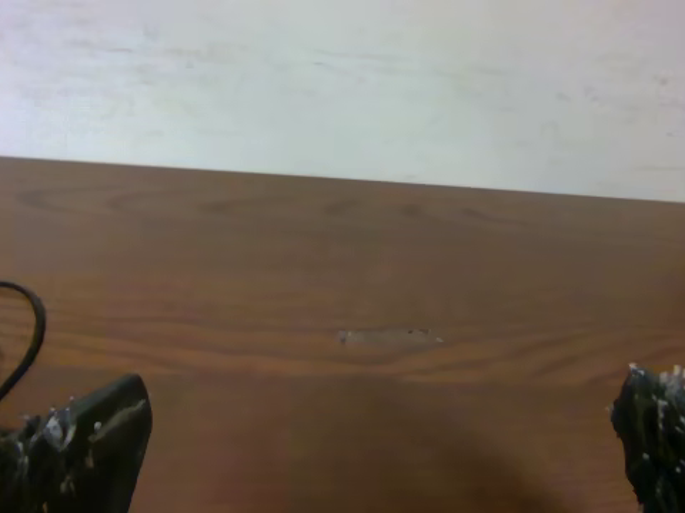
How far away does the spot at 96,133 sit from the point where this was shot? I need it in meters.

About 0.588 m.

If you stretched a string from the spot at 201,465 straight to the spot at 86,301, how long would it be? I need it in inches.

About 7.4 in.

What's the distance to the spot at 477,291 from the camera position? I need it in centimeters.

About 41.8 cm.

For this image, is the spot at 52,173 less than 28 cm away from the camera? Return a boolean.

False

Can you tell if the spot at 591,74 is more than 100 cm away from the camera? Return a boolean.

False

